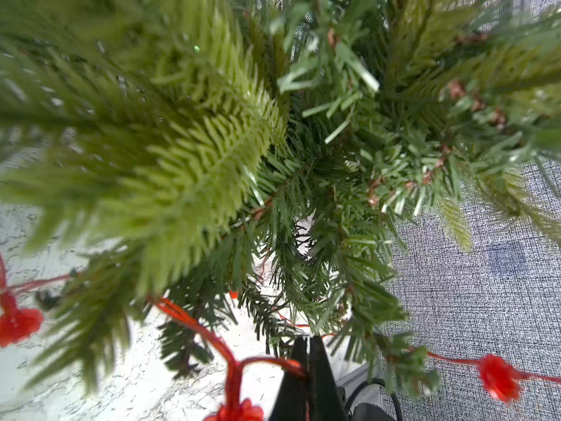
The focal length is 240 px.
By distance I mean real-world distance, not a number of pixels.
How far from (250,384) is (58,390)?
0.685 ft

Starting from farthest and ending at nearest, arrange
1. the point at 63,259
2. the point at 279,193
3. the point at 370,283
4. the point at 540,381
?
the point at 540,381
the point at 63,259
the point at 279,193
the point at 370,283

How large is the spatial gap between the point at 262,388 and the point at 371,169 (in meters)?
0.078

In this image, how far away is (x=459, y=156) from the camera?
0.088m

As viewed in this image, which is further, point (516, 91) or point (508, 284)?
point (508, 284)

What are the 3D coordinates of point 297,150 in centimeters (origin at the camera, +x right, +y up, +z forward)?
(1.0, 3.0, 12.8)

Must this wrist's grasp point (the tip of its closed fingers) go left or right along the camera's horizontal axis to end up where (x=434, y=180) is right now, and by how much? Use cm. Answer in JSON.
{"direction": "right", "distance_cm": 5.6}

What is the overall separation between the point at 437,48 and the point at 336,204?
65 mm

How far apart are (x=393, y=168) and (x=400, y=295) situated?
0.662m

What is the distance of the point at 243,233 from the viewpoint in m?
0.102

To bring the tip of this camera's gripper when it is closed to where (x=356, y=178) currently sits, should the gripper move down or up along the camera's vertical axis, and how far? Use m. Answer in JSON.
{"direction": "up", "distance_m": 0.065}

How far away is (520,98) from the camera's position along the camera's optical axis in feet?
0.204

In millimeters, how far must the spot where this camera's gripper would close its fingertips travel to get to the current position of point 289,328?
57

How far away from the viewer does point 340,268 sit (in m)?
0.097

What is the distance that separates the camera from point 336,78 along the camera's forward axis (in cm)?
7.3

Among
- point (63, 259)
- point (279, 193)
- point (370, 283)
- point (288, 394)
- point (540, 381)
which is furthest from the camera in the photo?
point (540, 381)

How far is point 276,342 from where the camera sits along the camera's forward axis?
12.8 centimetres

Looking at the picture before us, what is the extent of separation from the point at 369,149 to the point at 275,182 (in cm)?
4.8

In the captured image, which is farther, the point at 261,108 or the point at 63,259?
the point at 63,259

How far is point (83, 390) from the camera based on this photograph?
0.739ft

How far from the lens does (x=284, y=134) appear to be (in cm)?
12.0

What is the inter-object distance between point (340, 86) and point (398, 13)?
0.035 meters

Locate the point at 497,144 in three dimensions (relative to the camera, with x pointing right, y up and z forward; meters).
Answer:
(0.069, 0.020, 0.069)

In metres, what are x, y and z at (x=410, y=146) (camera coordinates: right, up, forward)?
(0.050, 0.023, 0.087)

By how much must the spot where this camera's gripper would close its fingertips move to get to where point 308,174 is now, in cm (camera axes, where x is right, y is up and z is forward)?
(0.7, 7.0, 3.1)

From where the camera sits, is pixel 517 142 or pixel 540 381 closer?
pixel 517 142

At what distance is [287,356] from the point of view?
0.074 metres
